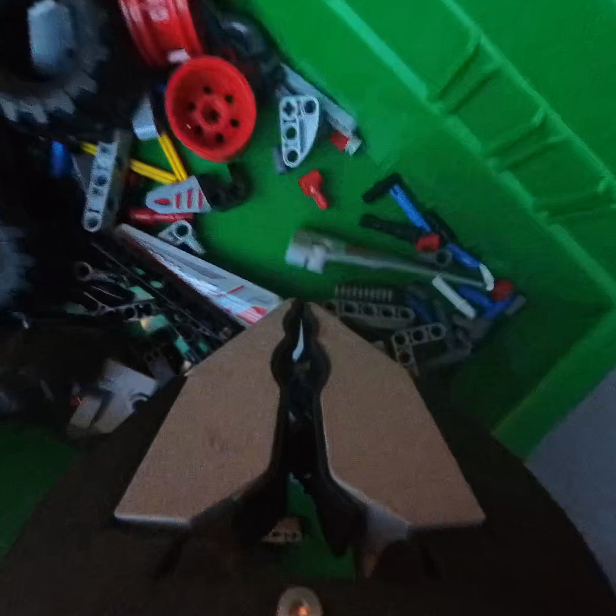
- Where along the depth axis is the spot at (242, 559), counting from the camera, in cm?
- approx. 16.5cm
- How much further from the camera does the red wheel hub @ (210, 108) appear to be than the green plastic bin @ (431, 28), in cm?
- approx. 4.5cm
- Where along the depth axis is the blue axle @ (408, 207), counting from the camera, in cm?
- approx. 16.5cm
